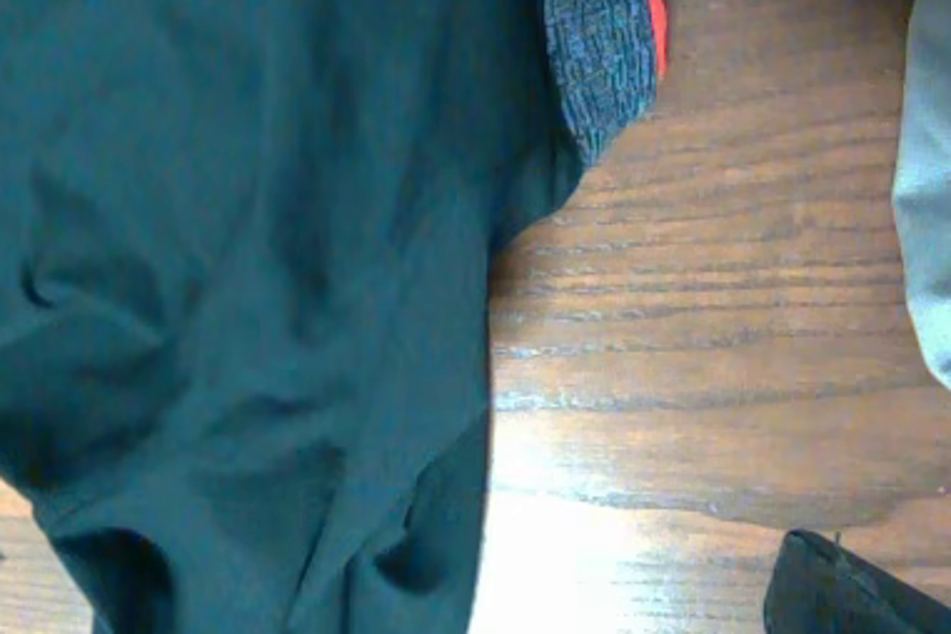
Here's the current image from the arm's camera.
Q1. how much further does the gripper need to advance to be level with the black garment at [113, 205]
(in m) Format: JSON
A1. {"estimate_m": 0.199}

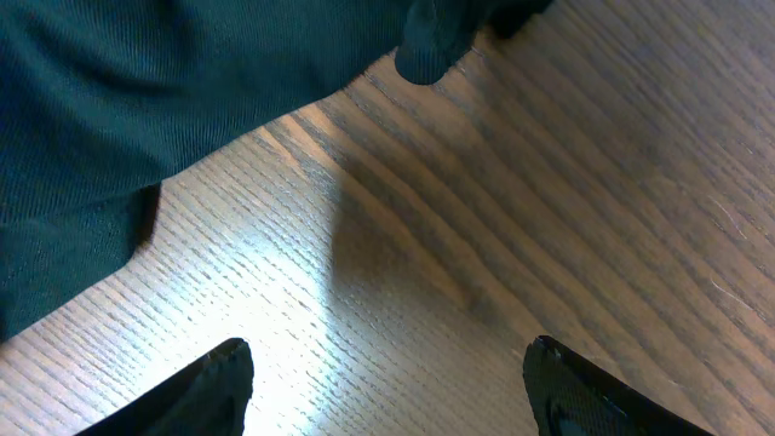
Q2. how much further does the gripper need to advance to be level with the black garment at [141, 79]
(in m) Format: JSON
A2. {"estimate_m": 0.055}

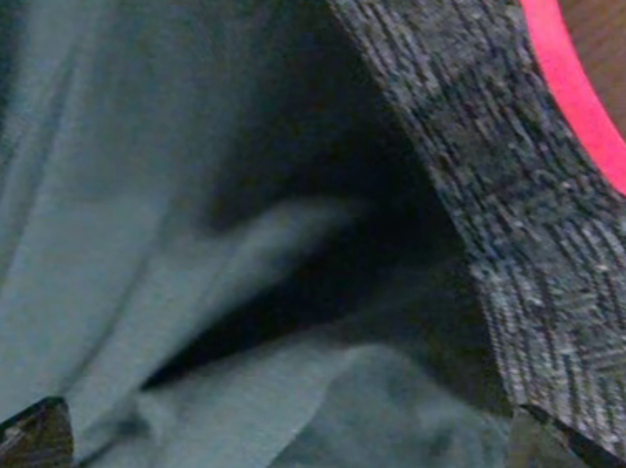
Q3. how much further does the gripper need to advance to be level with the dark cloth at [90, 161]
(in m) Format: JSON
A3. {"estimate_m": 0.112}

